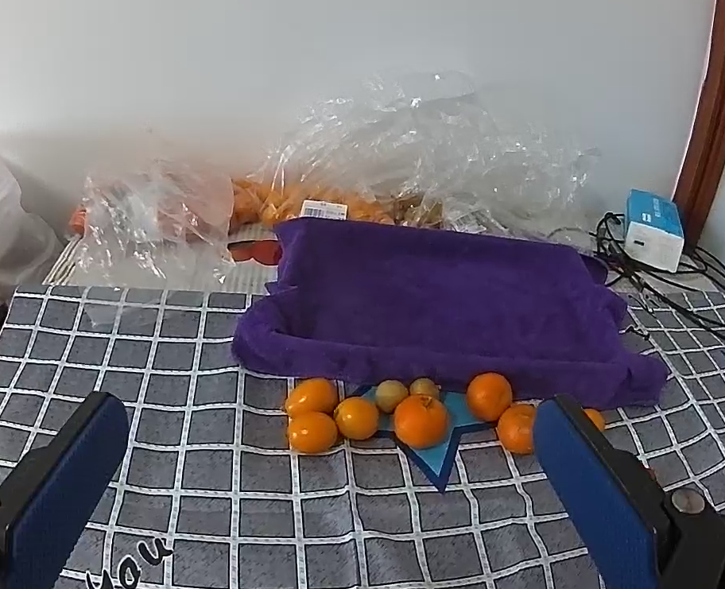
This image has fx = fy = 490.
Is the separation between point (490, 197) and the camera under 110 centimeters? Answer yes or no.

Yes.

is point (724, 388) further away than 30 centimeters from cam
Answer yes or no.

Yes.

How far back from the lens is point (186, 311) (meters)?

Approx. 0.45 meters.

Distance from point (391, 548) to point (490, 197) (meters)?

Approx. 0.46 meters.

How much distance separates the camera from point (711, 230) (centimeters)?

Approx. 69 centimeters.

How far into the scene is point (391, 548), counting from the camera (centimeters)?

Approx. 29 centimeters.

